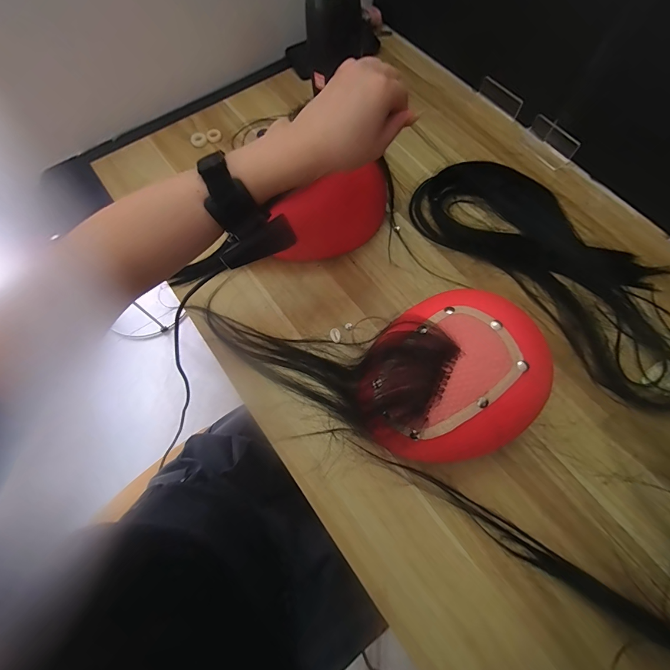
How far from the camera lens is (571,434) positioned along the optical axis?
1.232 feet

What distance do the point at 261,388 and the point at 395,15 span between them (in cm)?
75.3

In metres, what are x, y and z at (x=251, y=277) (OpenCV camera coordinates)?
(-0.113, -0.077, 0.455)

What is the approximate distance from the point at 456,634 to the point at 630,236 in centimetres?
52.6

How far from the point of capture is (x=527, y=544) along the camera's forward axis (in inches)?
13.13

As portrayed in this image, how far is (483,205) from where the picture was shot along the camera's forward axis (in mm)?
492

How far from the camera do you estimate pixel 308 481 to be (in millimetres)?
363

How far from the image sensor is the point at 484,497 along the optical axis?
0.350 meters

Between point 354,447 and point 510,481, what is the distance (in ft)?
0.551

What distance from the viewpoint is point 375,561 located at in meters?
0.346

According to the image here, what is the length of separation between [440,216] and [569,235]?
175mm

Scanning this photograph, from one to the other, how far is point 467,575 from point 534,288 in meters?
0.343

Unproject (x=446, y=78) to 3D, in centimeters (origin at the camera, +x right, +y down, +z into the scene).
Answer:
(18.9, -43.3, 57.1)

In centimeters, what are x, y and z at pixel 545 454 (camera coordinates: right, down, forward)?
(22.8, 13.0, 36.6)

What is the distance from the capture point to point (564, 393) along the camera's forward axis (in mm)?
391

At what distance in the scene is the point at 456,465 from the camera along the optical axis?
1.185 feet

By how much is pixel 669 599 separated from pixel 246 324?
0.513m

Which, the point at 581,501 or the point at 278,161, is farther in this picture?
the point at 581,501

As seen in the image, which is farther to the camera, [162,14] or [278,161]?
[162,14]

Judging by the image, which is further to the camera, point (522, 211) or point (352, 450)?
point (522, 211)

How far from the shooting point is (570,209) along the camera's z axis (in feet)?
1.588

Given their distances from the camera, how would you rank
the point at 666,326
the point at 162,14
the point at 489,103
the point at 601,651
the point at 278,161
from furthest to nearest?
the point at 489,103 → the point at 162,14 → the point at 666,326 → the point at 601,651 → the point at 278,161

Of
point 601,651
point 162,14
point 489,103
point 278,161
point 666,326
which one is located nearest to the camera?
point 278,161
